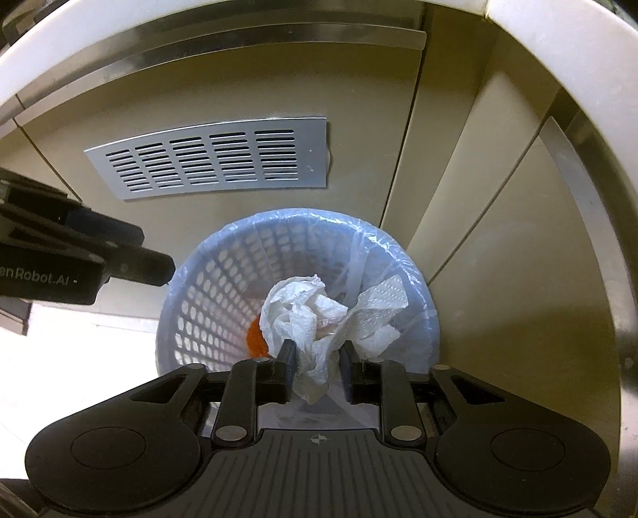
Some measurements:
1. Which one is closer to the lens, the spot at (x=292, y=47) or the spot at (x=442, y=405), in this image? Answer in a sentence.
Of the spot at (x=292, y=47) and the spot at (x=442, y=405), the lower depth value goes to the spot at (x=442, y=405).
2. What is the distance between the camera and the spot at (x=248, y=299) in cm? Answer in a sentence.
The distance between the lens and the spot at (x=248, y=299) is 34.9 centimeters.
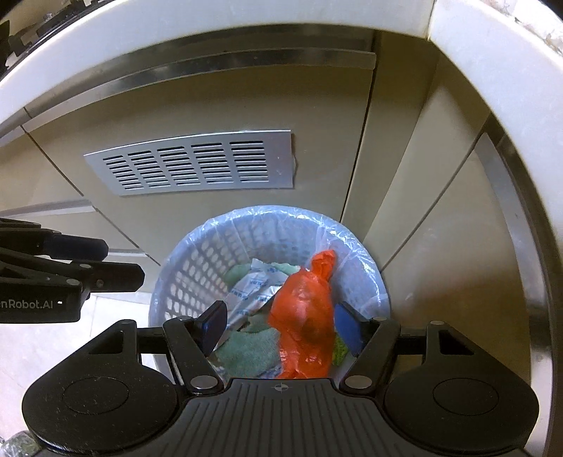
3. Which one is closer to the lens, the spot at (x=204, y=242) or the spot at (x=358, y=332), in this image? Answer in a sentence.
Of the spot at (x=204, y=242) and the spot at (x=358, y=332), the lower depth value goes to the spot at (x=358, y=332).
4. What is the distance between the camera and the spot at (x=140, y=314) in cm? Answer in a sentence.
The distance between the lens and the spot at (x=140, y=314) is 83.3 centimeters.
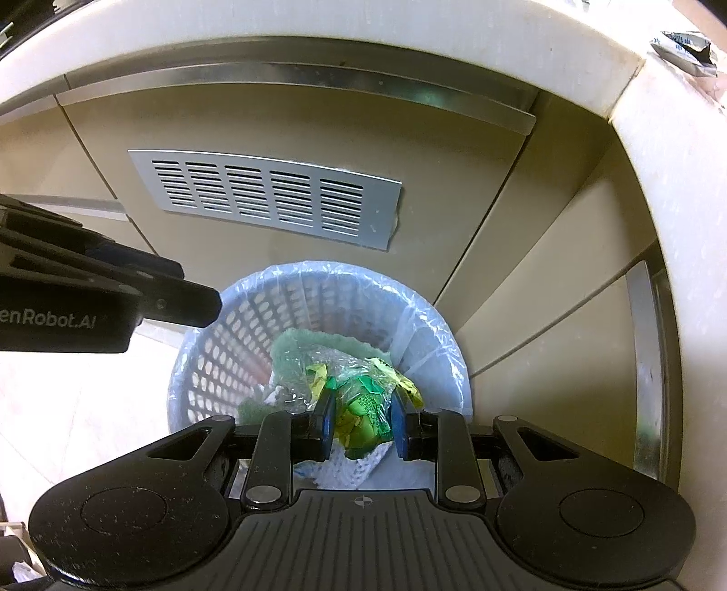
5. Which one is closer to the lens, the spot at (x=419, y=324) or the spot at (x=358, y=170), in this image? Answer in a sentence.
Of the spot at (x=419, y=324) and the spot at (x=358, y=170), the lower depth value goes to the spot at (x=358, y=170).
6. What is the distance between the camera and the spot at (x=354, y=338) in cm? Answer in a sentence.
The distance between the lens and the spot at (x=354, y=338) is 35.6 centimeters.
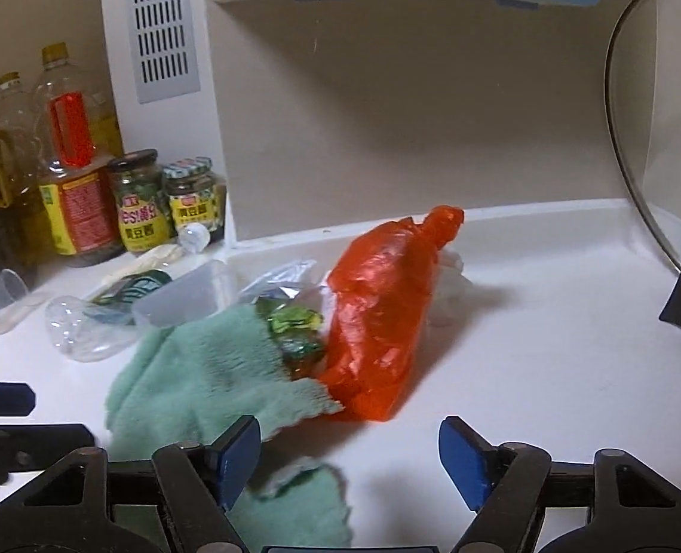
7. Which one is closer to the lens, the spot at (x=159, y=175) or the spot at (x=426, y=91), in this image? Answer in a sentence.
Of the spot at (x=159, y=175) and the spot at (x=426, y=91), the lower depth value goes to the spot at (x=426, y=91).
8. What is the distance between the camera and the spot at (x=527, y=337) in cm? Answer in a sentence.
The distance between the lens and the spot at (x=527, y=337) is 33.4 centimeters.
